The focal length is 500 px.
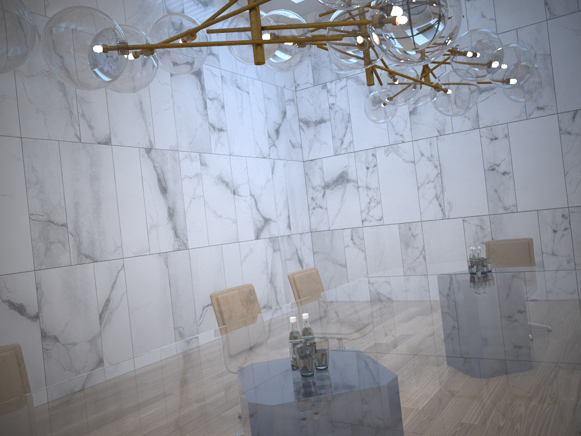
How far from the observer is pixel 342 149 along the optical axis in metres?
8.44

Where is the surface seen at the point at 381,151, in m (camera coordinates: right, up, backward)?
(1.46, 1.07, -8.06)

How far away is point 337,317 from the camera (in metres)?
3.03

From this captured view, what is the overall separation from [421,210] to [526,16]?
3018mm

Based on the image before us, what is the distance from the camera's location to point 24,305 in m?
4.58

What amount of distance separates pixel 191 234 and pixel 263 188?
5.78ft

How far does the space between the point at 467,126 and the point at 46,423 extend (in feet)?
22.5

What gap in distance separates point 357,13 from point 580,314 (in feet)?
5.79

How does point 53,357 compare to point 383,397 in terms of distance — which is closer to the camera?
point 383,397

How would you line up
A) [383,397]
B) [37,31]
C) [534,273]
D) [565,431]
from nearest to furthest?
[565,431] < [383,397] < [534,273] < [37,31]

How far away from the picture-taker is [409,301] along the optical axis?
3288mm

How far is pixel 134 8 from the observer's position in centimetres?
600

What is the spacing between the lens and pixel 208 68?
7010mm

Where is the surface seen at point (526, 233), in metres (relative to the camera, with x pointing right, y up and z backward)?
(3.26, -0.22, -6.95)

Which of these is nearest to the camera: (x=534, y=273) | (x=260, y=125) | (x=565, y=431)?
(x=565, y=431)

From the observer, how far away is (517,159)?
6968 millimetres

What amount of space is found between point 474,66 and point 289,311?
1892 mm

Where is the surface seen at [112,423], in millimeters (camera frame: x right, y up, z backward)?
(-584, -673, -1651)

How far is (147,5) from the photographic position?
6184 mm

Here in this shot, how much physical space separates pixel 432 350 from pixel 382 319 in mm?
739

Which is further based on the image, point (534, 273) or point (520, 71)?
point (534, 273)

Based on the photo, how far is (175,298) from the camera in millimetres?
6086
